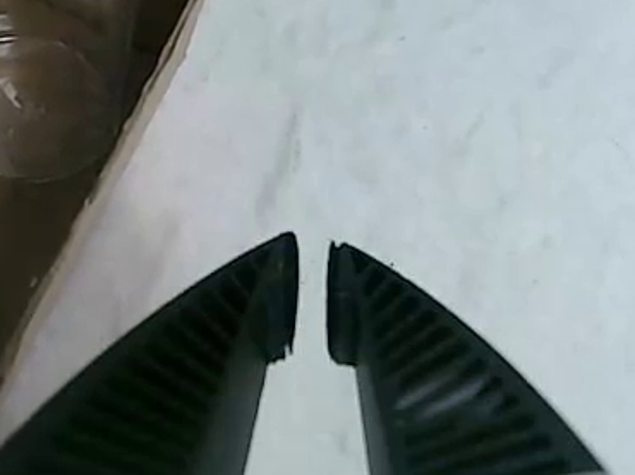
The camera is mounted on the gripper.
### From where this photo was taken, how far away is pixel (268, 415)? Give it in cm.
18.2

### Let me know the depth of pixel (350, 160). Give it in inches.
8.6

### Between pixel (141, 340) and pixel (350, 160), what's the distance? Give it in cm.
12.0

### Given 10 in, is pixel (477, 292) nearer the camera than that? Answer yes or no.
Yes

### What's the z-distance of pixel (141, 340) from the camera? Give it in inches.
4.3

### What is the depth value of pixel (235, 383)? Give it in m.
0.106

